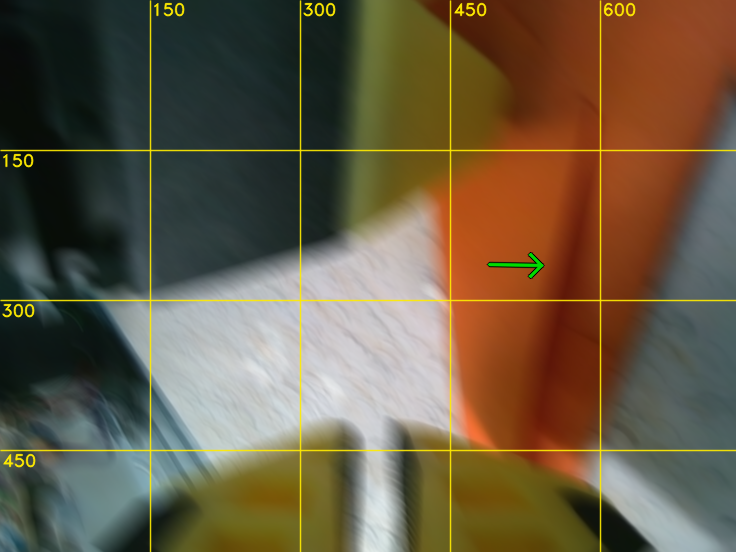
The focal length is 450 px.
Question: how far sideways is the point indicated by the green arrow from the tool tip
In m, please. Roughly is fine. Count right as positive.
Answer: 0.04

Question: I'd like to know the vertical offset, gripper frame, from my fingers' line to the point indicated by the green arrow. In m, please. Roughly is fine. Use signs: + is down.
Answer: -0.03

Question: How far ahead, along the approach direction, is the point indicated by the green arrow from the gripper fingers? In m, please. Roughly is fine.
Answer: 0.02

